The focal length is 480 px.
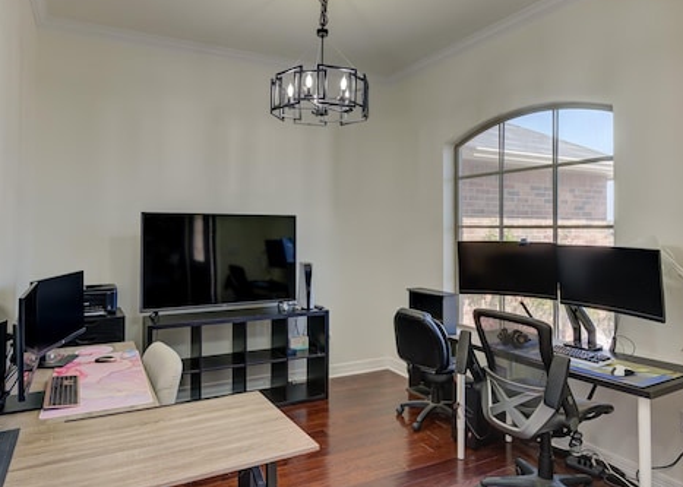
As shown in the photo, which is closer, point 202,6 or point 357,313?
point 202,6

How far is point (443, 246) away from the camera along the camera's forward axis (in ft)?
14.9

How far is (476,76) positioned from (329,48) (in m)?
1.36

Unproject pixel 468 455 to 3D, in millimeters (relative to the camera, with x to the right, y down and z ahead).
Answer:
(879, 1448, 3324)

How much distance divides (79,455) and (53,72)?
3355 mm

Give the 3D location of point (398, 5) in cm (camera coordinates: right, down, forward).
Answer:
(43, -180, 348)

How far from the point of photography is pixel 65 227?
12.9ft

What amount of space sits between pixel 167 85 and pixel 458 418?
3658 millimetres

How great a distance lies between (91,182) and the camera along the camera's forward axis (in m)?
4.03

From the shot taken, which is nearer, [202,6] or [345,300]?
[202,6]

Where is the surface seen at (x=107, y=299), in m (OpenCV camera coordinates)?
(-1.77, 0.41, 3.71)

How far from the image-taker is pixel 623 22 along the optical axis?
9.55 feet

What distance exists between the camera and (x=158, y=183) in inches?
168

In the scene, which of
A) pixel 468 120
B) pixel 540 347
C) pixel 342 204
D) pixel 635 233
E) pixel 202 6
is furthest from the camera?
pixel 342 204

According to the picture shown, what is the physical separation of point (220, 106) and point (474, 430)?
3510 millimetres

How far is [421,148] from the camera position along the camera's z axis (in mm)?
4831

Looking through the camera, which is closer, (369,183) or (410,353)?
(410,353)

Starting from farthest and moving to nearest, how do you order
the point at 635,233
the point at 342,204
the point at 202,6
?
the point at 342,204
the point at 202,6
the point at 635,233

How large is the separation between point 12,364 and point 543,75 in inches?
150

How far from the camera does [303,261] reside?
490 cm

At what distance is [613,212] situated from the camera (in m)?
3.08

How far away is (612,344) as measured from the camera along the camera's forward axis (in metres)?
3.04

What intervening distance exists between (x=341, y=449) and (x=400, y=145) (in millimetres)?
3112
